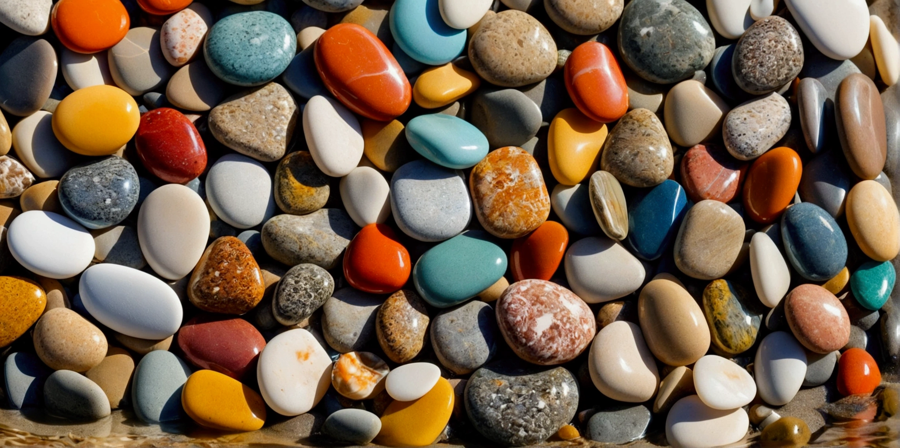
To grasp the blue pebble located at (250, 48), the gripper must open about 28 mm.
The actual length of the red pebble located at (362, 72) is close to 42 mm.
Based on the photo, the length of the large oval white pebble located at (131, 301) is estimated at 41 mm.
End to end, the turquoise pebble located at (458, 269) spans about 36 mm.
The image puts the large oval white pebble located at (131, 301) at a depth of 299 mm.
The width of the large oval white pebble located at (131, 301) is 24 mm.
The turquoise pebble located at (458, 269) is roughly 23 mm across.
Side to side, the width of the red pebble located at (362, 72) is about 27 mm.
